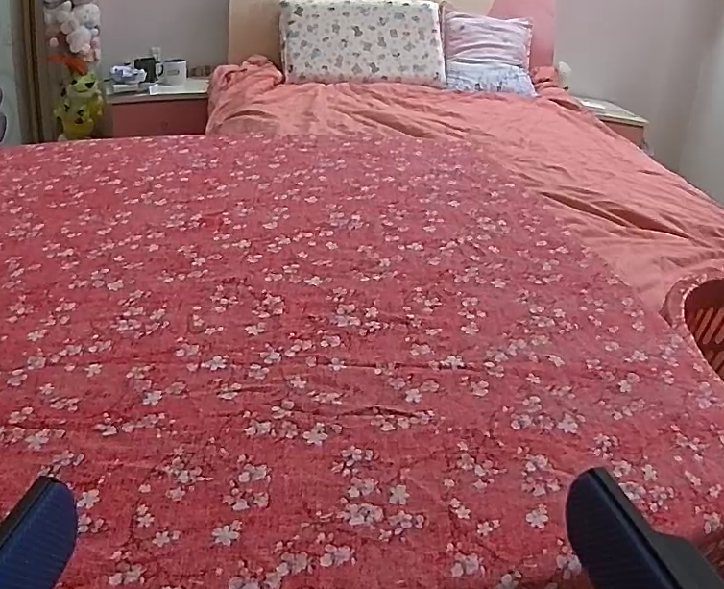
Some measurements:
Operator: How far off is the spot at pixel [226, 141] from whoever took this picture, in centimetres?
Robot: Approximately 65.1 cm
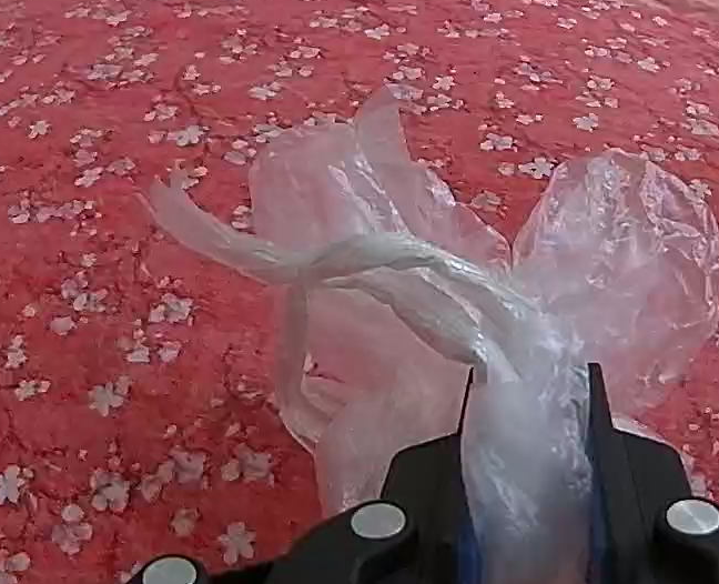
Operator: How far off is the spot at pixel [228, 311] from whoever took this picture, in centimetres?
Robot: Approximately 20.2 cm
